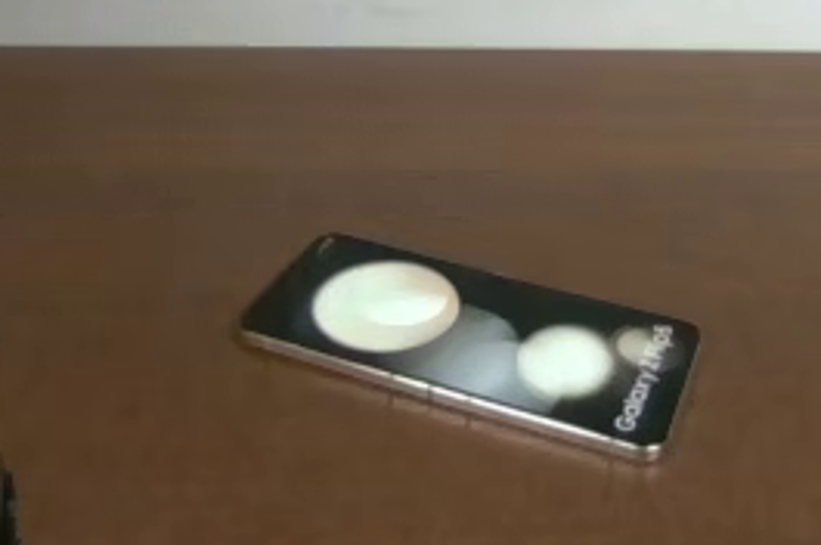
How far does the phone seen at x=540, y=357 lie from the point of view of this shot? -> About 37.1 cm.
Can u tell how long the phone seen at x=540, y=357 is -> I make the phone seen at x=540, y=357 about 16.8 cm.
